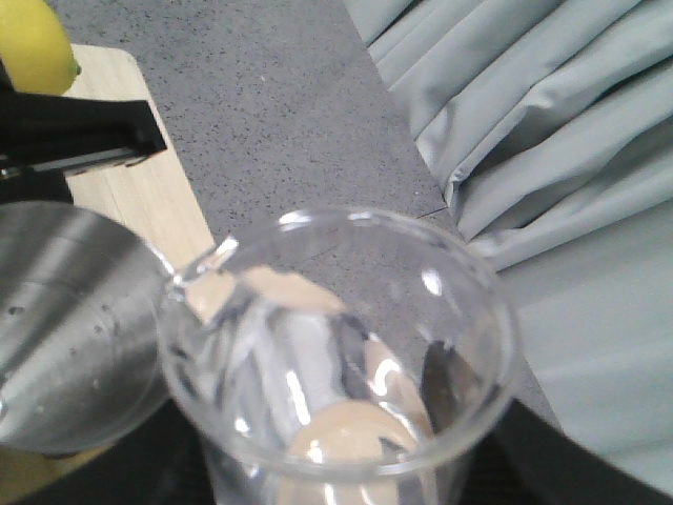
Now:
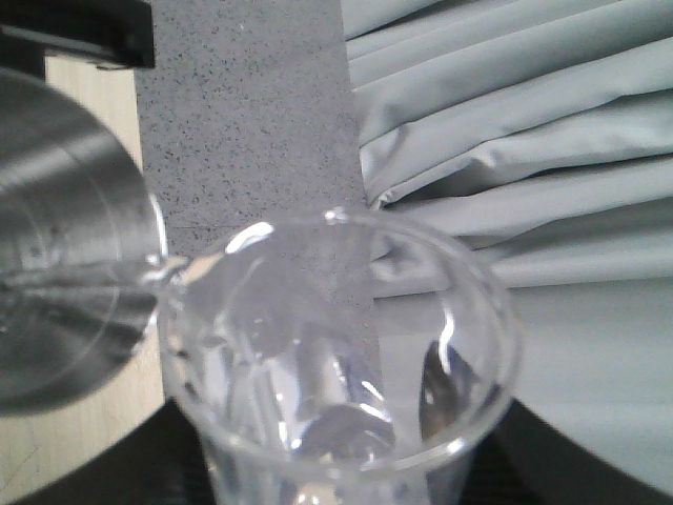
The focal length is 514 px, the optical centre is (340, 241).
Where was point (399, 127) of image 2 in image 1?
[446, 106]
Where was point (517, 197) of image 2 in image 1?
[590, 126]
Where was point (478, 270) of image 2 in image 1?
[576, 215]
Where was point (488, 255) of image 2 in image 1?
[582, 195]
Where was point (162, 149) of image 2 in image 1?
[226, 212]
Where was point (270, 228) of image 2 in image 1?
moved
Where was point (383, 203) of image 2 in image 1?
[456, 183]
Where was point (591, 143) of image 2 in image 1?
[647, 42]
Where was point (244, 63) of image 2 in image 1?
[275, 109]
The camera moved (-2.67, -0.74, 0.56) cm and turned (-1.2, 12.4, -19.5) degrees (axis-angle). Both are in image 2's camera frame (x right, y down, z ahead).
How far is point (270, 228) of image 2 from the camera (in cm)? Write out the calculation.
Same point in image 1: it moved, so can't triangulate
Depth ≈ 15.8 cm
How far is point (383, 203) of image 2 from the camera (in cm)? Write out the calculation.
Same point in image 1: (456, 183)
Lens distortion: small
Corrected for the turn = (456, 183) rotated by (1.2, -12.4, 19.5) degrees = (359, 197)
Parallax in x = 359 − 383 = -24 px
Pixels from centre = 359 − 340 = 19 px
Depth = (focal length × move right − pixels from centre × move ahead) ÷ parallax = (514 × (-2.67) − 19 × 0.56) ÷ (-24) = (-1372.38 − 10.64) ÷ (-24) = -1383.02 ÷ (-24) = 57.6 cm
